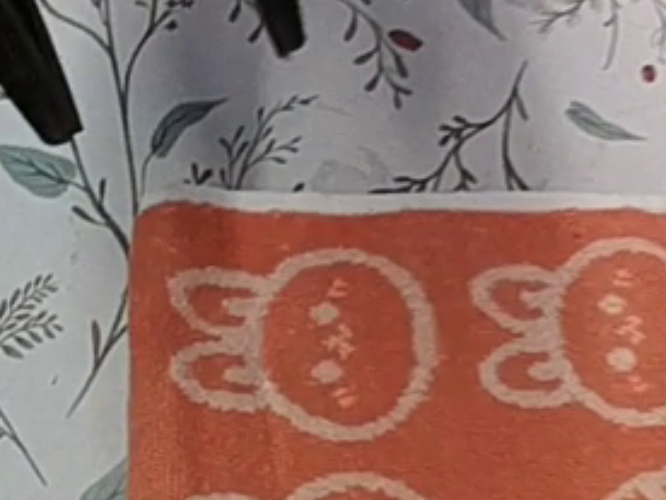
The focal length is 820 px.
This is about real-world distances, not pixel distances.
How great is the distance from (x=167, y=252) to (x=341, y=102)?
7.8cm

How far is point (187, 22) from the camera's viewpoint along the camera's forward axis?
262mm

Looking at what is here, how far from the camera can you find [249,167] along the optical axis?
237 millimetres

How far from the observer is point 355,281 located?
0.685 ft

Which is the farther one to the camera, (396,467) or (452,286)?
(452,286)

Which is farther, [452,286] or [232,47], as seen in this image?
[232,47]

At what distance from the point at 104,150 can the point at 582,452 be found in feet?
0.52

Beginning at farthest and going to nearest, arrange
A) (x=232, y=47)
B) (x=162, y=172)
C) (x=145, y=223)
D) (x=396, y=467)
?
(x=232, y=47)
(x=162, y=172)
(x=145, y=223)
(x=396, y=467)

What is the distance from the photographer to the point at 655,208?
222 millimetres

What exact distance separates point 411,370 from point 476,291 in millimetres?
27

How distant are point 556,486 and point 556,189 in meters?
0.09

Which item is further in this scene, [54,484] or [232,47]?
[232,47]

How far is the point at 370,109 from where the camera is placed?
24.9cm

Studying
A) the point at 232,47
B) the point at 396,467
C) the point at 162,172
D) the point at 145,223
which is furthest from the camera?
the point at 232,47

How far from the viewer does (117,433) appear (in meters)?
0.20

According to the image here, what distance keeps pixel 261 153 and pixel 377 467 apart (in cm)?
9.9

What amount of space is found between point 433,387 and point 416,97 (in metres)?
0.10

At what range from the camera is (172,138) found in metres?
0.24

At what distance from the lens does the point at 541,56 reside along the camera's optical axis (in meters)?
0.26

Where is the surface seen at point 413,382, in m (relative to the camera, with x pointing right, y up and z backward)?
(0.020, -0.032, -0.198)

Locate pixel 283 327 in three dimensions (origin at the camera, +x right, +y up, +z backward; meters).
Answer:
(-0.012, -0.019, -0.202)

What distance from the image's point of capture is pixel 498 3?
0.901 feet

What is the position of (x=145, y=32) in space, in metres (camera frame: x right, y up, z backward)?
(-0.060, 0.072, -0.260)
